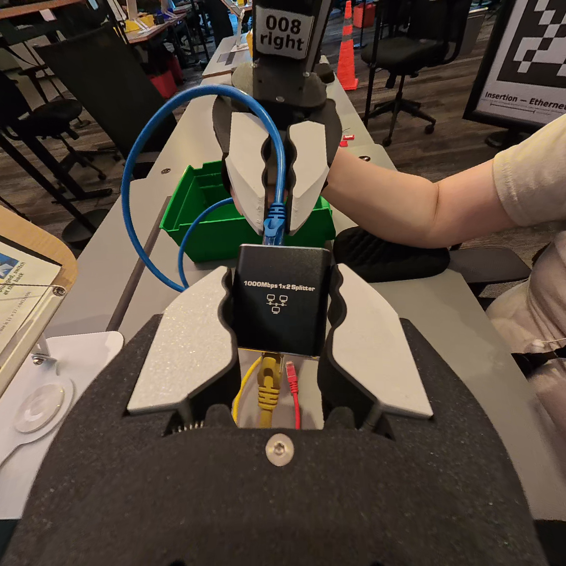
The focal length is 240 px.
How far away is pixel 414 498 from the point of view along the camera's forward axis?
0.141 feet

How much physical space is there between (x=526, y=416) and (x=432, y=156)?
212.0 centimetres

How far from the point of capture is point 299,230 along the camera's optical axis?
407 mm

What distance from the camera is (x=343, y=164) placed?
12.90 inches

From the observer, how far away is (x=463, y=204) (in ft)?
1.102

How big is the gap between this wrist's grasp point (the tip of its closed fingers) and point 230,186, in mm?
97

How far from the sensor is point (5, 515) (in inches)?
10.56

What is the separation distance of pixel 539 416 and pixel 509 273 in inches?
13.56

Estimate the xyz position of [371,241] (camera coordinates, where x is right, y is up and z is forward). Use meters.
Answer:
(0.159, 0.075, 0.428)

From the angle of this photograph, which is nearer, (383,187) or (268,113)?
(268,113)

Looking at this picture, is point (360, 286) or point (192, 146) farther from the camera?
point (192, 146)

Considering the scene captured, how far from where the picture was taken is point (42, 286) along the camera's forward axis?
0.275 m

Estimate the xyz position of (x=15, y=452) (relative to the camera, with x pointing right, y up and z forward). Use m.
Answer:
(-0.345, -0.219, 0.306)

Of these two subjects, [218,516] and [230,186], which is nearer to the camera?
[218,516]

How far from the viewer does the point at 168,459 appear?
4.7 centimetres

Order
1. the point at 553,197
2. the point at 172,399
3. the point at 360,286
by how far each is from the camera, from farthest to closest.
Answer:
the point at 553,197 → the point at 360,286 → the point at 172,399

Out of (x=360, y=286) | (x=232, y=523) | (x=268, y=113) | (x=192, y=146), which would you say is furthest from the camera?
(x=192, y=146)

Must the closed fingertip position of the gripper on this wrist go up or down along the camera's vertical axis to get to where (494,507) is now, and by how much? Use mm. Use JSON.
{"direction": "down", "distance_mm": 51}

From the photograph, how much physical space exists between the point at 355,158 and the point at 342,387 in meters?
0.348

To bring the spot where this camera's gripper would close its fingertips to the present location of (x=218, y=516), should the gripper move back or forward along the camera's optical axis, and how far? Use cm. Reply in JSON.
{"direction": "back", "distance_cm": 10.3}

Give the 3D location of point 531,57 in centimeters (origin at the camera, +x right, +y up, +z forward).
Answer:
(53.6, 48.6, 51.2)

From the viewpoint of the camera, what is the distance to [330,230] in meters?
0.404

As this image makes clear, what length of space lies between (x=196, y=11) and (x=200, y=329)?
6.325m

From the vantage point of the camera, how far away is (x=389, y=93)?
104.13 inches

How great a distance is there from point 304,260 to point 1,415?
0.498m

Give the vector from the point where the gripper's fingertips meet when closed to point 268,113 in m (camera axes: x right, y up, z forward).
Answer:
(-0.009, 0.119, 0.034)
